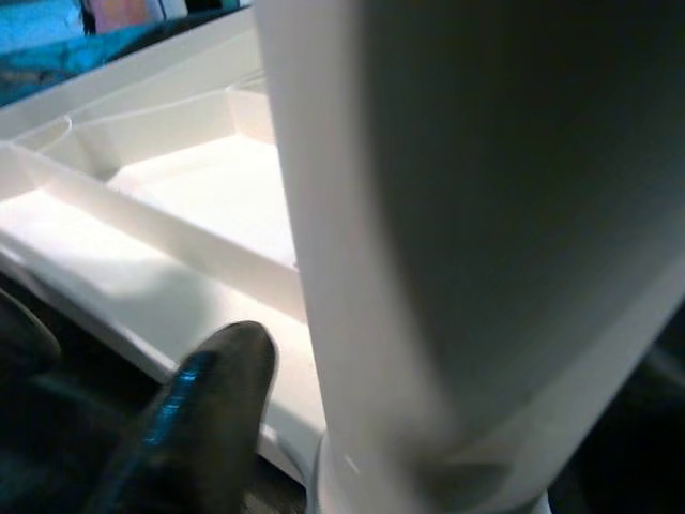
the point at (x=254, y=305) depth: 16cm
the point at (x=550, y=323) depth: 7cm
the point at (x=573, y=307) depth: 7cm
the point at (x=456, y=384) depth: 6cm
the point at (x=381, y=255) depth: 5cm
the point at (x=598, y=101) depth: 6cm
